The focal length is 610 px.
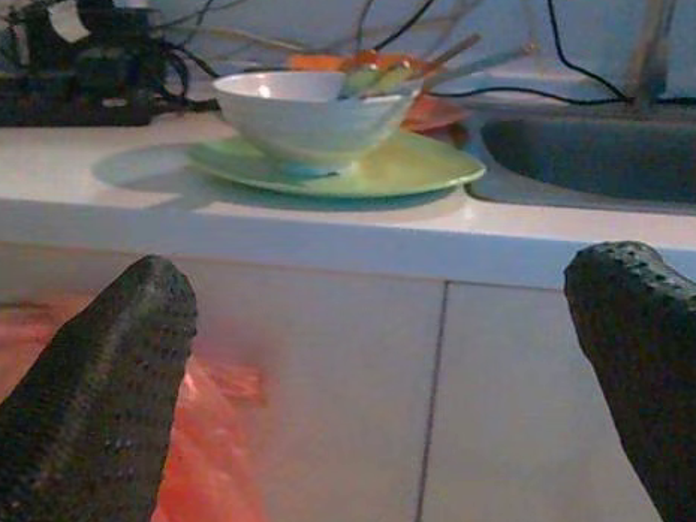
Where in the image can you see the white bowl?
(315, 118)

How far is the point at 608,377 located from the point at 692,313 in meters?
0.021

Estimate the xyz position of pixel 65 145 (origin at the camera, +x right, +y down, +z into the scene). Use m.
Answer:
(-0.271, -0.111, 0.570)

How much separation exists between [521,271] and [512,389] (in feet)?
0.332

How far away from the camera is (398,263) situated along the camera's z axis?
0.407 meters

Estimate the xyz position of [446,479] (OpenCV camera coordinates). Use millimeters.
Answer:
(80, 177, 498)

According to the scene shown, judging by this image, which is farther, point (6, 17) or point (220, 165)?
point (6, 17)

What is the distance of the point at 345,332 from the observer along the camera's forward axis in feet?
1.458

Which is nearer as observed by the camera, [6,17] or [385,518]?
[385,518]

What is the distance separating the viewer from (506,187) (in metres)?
0.487

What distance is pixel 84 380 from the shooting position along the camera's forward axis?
0.066 m

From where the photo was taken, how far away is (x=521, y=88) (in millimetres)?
849

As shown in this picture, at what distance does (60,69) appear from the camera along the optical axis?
64.9 cm

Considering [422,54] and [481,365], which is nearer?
[481,365]

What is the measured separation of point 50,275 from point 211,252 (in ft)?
0.438

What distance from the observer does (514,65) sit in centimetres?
84.4

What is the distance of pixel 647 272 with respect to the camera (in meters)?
0.082
